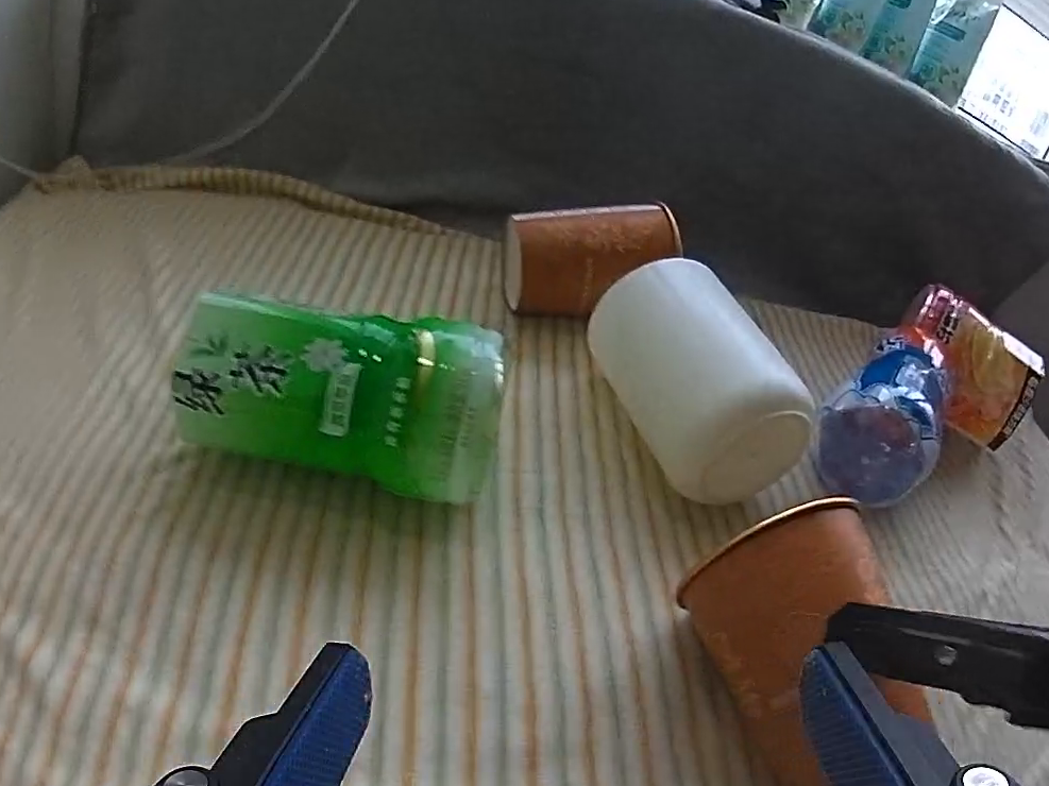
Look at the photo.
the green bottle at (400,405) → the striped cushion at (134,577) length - 110 mm
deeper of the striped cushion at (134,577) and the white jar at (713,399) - the white jar
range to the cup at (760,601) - 189 mm
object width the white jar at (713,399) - 67 mm
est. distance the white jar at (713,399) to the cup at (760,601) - 88 mm
